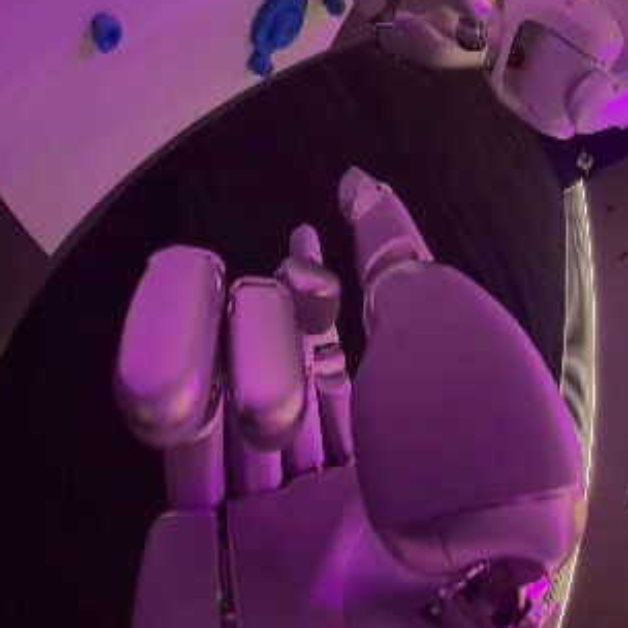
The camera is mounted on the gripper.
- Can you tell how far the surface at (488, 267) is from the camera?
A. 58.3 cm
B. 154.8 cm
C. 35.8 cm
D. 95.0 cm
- D. 95.0 cm
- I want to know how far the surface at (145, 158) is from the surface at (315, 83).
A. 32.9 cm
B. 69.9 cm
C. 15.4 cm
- B. 69.9 cm
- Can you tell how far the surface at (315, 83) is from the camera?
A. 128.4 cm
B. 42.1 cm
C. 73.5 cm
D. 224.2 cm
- C. 73.5 cm
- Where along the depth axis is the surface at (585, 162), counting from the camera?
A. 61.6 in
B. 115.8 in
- A. 61.6 in
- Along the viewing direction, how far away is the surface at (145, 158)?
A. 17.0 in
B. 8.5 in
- B. 8.5 in
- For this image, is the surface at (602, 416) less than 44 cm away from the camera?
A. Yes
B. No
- B. No
